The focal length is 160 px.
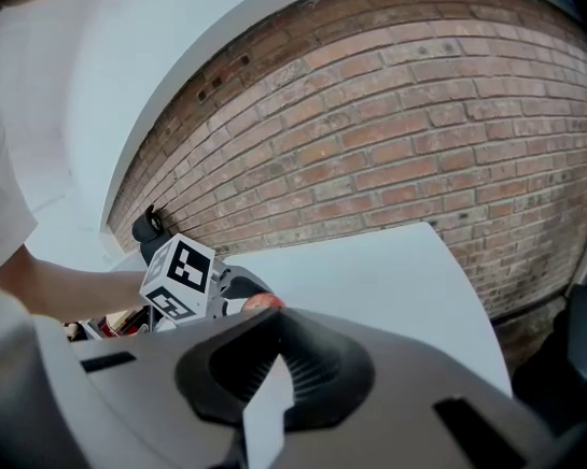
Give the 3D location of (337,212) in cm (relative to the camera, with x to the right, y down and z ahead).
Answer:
(13.4, -6.7, 48.5)

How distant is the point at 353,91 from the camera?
0.308 metres

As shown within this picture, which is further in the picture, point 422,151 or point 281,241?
point 281,241

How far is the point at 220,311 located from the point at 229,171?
46.7 cm

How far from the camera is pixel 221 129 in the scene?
1.476 feet

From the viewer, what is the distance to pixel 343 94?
318mm

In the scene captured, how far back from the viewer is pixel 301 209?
0.516 meters

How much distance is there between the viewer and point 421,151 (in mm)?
327

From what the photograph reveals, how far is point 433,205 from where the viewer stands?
37.9cm

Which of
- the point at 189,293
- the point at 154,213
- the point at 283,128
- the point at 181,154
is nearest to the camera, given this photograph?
the point at 189,293

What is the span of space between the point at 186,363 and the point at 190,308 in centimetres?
14.0

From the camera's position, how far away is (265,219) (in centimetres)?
57.8

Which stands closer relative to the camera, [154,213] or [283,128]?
[283,128]

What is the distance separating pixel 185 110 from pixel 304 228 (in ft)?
2.034

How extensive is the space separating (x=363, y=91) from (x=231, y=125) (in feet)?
1.286

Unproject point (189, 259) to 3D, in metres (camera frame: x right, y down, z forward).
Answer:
(-0.126, 0.031, 0.176)

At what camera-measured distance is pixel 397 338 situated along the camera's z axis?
6.6 cm

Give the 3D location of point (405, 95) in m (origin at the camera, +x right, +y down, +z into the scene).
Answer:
(0.272, -0.331, 0.273)

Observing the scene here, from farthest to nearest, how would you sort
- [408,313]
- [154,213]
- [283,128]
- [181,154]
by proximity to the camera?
1. [154,213]
2. [181,154]
3. [283,128]
4. [408,313]

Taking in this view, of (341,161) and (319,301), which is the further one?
(341,161)

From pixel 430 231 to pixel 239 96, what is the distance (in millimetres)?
655

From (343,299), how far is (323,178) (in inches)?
12.67

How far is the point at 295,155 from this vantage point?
43.5cm
